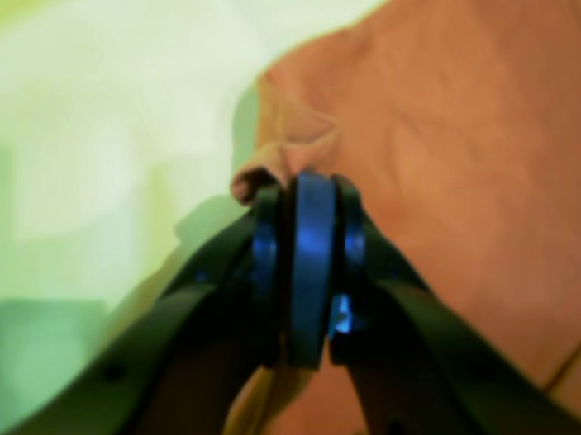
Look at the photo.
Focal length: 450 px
Input: How far does the T-shirt at column 504, row 139 lie from the point of view of this shot in centimeters? Tell me briefly.
Output: 23.6 cm or so.
Input: Roughly how far is the spot at column 471, row 341 from the T-shirt at column 504, row 139 in the actual scene in centimeters? Answer in a sentence.
Output: I get 19.6 cm.
Input: So how far away from us is the spot at column 121, row 218 in this picture in centimeters? Tell me briefly.
Output: Roughly 15.0 cm.
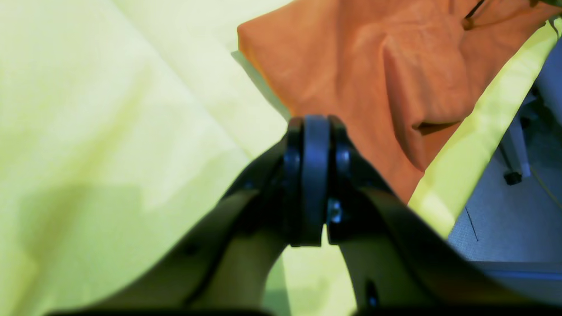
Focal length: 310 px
Input: How far does the spot at column 158, row 51 lie from the point of view of this shot in centimeters? Tell me briefly.
Output: 18.3 cm or so.
Input: Roughly how far is the T-shirt at column 383, row 52 from the spot at column 419, row 226 in the actual scene in centimeters? Answer in a sentence.
Output: I get 21.2 cm.
Input: So how far away from us is the spot at column 448, row 198 in this picture in centimeters? Tell me briefly.
Output: Roughly 22.5 cm.
